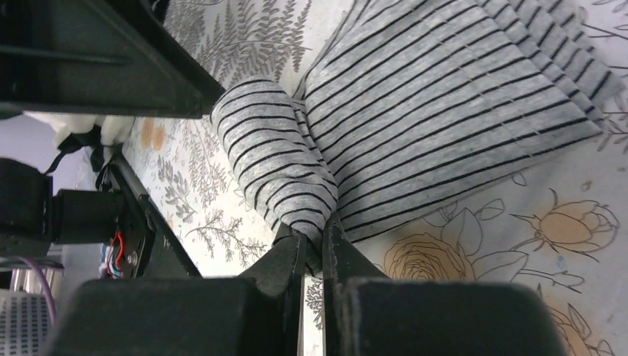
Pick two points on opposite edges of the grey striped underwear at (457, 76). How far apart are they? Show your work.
Physical size ~ 13.4 cm
Edges: (237, 178), (577, 21)
Size in the image = sqrt((577 - 237)**2 + (178 - 21)**2) = 374 px
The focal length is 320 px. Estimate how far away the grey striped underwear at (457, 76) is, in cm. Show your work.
Depth = focal length * physical size / size in the image = 320 * 13.4 / 374 = 11.5 cm
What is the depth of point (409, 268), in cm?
13.6
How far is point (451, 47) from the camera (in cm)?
11.7
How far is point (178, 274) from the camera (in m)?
0.279
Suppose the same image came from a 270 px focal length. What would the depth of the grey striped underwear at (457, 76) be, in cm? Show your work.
Depth = focal length * physical size / size in the image = 270 * 13.4 / 374 = 9.7 cm
